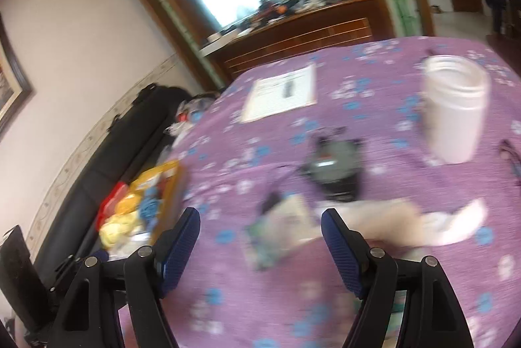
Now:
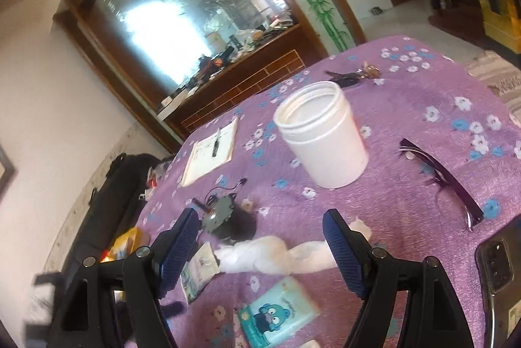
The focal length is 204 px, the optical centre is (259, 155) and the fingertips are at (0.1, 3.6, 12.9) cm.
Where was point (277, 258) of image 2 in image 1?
[410, 226]
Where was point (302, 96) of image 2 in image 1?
[440, 63]
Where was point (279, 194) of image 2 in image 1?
[395, 154]
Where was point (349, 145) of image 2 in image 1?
[475, 127]
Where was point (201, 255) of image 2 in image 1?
[288, 211]
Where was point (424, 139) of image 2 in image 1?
[516, 146]
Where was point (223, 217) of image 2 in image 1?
[347, 166]
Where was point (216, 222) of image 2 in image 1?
[338, 170]
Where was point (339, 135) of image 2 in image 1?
[476, 115]
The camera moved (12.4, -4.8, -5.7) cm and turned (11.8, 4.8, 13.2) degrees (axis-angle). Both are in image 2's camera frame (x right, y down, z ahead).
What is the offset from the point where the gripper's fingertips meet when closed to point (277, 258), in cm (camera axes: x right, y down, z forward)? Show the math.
Same point in image 1: (410, 226)
Lens distortion: too large to triangulate
Depth ≈ 18.7 cm
Right of the camera ≈ 1.8 cm
Down from the camera ≈ 10.3 cm
From the fingertips = (right, down, depth) − fingertips = (1.8, 10.3, 18.7) − (0.1, 3.6, 12.9) = (1.7, 6.7, 5.8) cm
Between the fingers? no
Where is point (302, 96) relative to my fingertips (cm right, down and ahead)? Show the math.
Same point in image 1: (440, 63)
Lens distortion: too large to triangulate
Depth ≈ 23.4 cm
Right of the camera ≈ 5.2 cm
Down from the camera ≈ -7.1 cm
From the fingertips = (right, down, depth) − fingertips = (5.2, -7.1, 23.4) − (0.1, 3.6, 12.9) = (5.1, -10.7, 10.5) cm
Between the fingers? no
